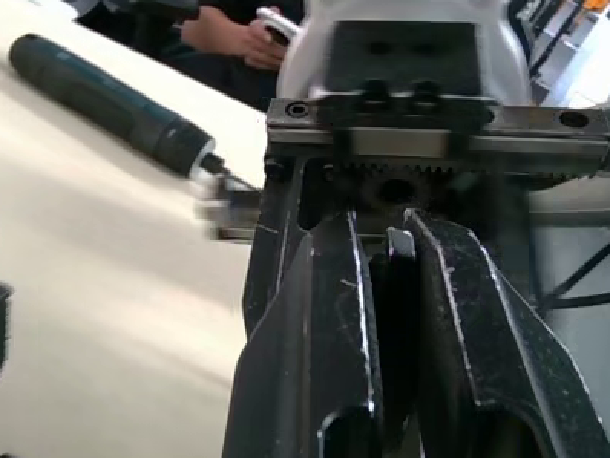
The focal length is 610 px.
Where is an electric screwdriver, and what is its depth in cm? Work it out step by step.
Location: (167, 138)
Endpoints: (106, 130), (131, 88)
Size in the image = √((131 - 106)² + (130 - 88)²) = 49 px
Real size ≈ 3.8 cm
Distance = focal length × real size / size in the image = 610 × 3.8 / 49 = 47.3 cm
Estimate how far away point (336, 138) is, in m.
0.130
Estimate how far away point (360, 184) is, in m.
0.136
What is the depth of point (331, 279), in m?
0.071
